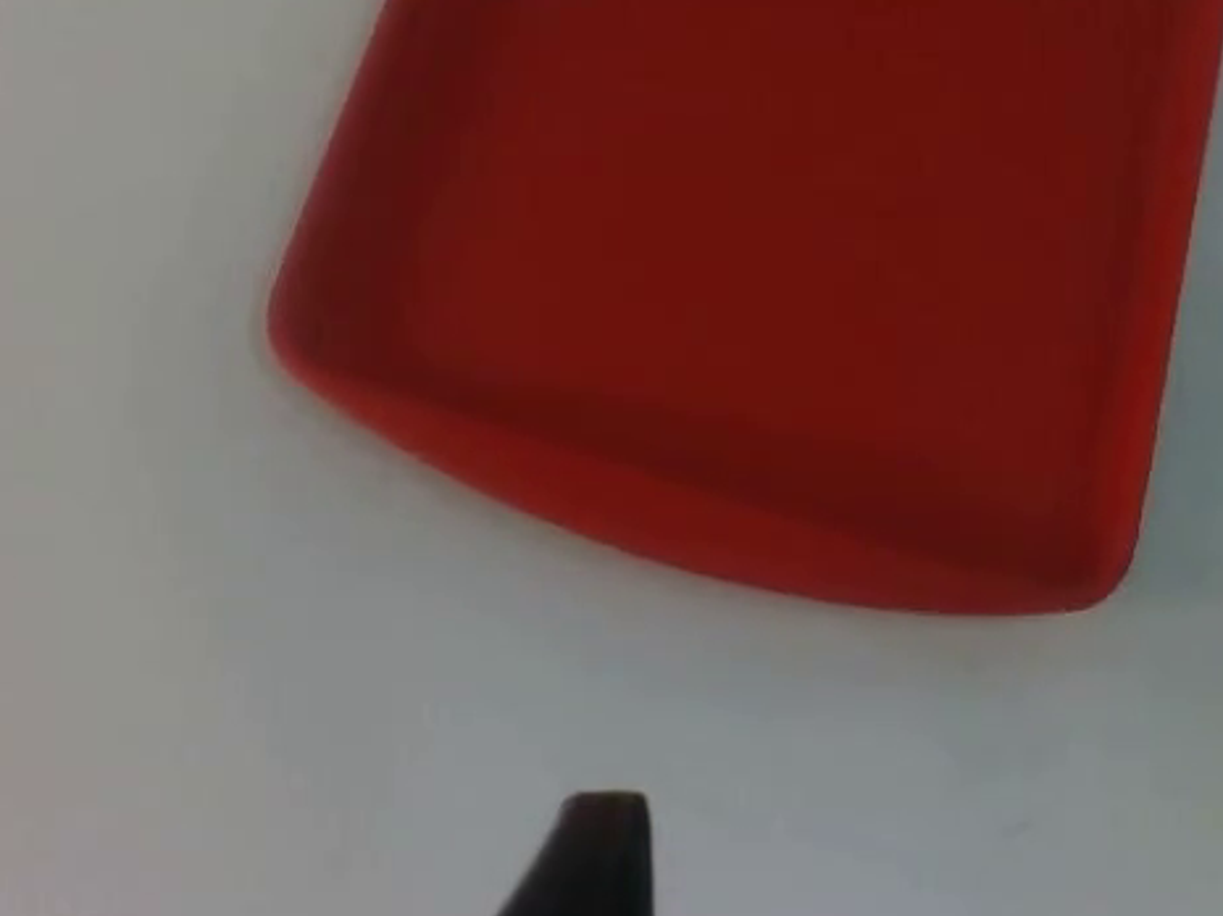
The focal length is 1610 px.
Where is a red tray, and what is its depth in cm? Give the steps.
Pixel: (748, 219)
Endpoints: (359, 81), (1186, 223)
Apparent span = √((1186 - 359)² + (223 - 81)²) = 839 px
Actual span ≈ 26.1 cm
Distance = focal length × actual span / apparent span = 1610 × 26.1 / 839 = 50.1 cm
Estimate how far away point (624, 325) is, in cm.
47.6
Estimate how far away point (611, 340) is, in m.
0.474
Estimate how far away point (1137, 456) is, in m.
0.481
